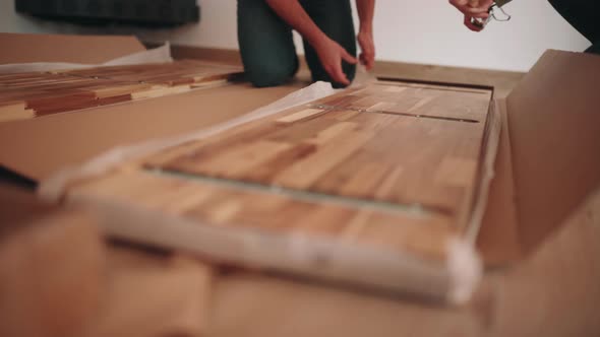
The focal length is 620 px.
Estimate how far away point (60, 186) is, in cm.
75.3
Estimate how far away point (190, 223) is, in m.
0.70
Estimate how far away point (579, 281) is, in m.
0.75
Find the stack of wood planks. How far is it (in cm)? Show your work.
Location: (321, 176)
Edges: (71, 197), (483, 154)
Size in the image = sqrt((483 - 71)**2 + (197 - 154)**2) = 414 px
True size ~ 54.7 cm
Depth = focal length * true size / size in the image = 620 * 54.7 / 414 = 81.9 cm
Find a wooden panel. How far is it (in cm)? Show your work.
Location: (348, 152)
Edges: (150, 158), (479, 155)
Size in the image = sqrt((479 - 150)**2 + (158 - 155)**2) = 329 px
True size ~ 47.5 cm
Depth = focal length * true size / size in the image = 620 * 47.5 / 329 = 89.5 cm
